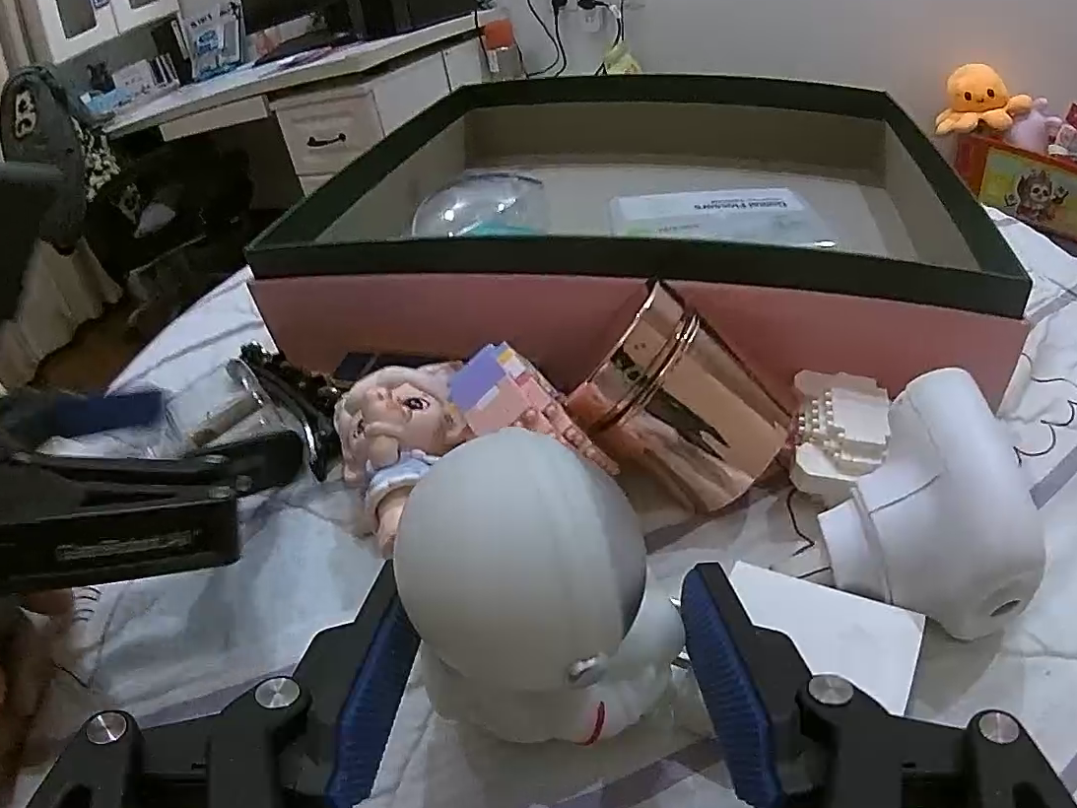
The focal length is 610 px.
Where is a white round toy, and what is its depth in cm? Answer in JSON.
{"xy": [519, 551], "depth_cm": 8.7}
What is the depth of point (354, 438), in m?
0.17
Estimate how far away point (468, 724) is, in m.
0.13
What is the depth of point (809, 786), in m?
0.06
